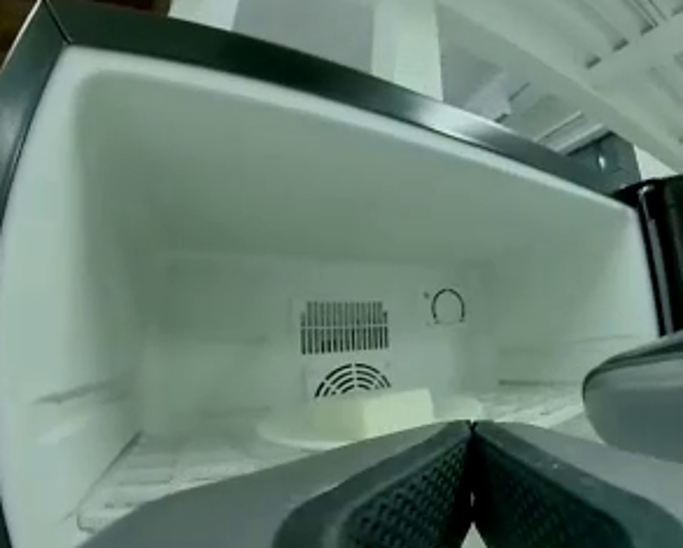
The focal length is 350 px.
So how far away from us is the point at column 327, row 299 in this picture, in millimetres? 351mm
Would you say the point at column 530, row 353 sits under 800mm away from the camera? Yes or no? yes
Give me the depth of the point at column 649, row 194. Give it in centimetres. 24.7cm
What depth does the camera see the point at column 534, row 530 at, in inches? 2.6in
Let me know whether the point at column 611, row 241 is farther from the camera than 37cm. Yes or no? no
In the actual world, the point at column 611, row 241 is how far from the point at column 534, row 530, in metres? 0.303m
